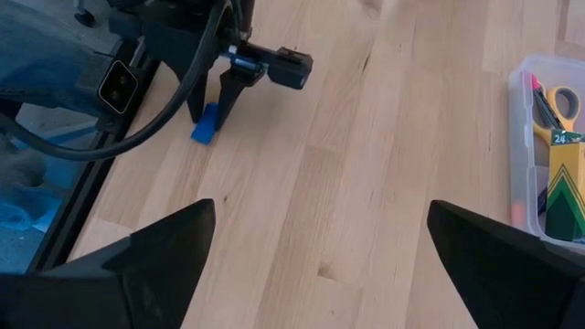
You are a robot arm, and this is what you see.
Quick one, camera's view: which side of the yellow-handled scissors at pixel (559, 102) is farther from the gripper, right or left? right
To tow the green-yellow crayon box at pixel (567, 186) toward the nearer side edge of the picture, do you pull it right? yes
